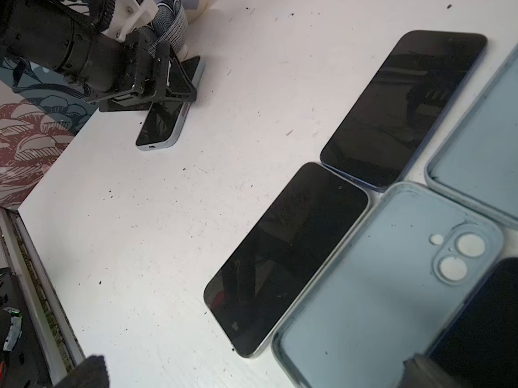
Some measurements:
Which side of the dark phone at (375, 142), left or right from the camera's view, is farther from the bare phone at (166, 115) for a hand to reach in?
right

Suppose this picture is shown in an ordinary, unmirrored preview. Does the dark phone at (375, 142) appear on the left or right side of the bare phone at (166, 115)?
right

